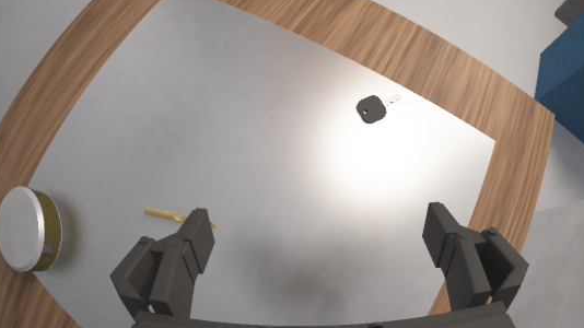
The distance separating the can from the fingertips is 27.3 cm.
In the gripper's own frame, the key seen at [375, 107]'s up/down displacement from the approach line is 1.7 cm up.
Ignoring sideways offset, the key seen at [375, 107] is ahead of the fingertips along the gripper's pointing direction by 14.7 cm.
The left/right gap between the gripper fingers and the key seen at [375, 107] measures 5.5 cm right.
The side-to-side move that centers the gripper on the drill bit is 12.2 cm left.
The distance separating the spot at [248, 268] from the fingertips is 11.7 cm.
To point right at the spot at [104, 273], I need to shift 19.4 cm left and 10.0 cm down.
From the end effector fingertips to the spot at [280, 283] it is 11.2 cm.
